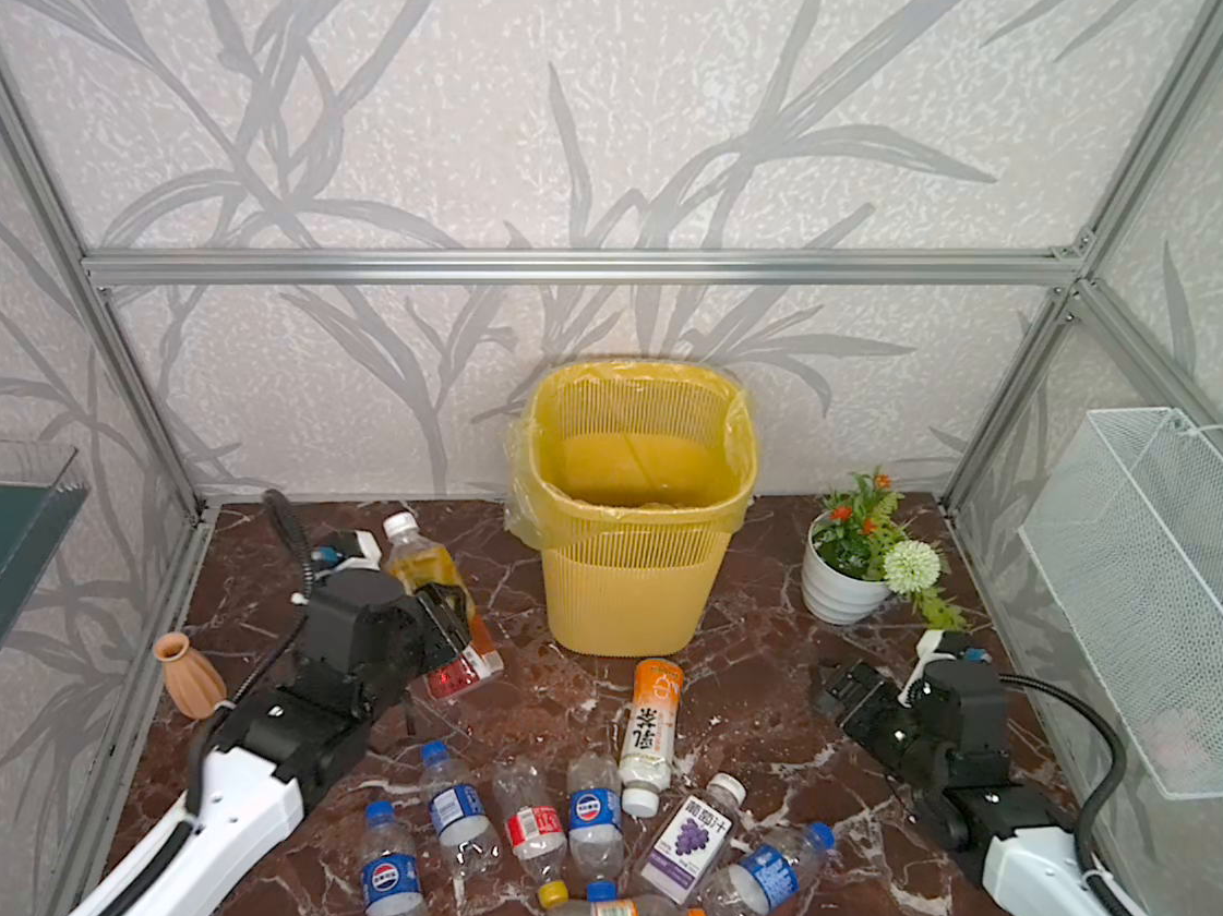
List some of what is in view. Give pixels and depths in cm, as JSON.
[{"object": "small peach ribbed vase", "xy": [196, 687], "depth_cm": 94.3}, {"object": "white pot with flowers", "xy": [858, 555], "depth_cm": 105.2}]
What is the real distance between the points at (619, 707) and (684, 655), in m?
0.12
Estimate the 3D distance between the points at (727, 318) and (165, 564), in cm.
88.4
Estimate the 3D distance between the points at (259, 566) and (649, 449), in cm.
58.0
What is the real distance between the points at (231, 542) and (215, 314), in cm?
33.0
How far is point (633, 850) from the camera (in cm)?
89.0
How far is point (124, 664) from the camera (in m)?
1.10
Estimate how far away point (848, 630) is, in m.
1.08
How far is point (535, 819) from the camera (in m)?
0.85
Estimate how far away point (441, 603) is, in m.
0.70
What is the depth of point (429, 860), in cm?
88.2
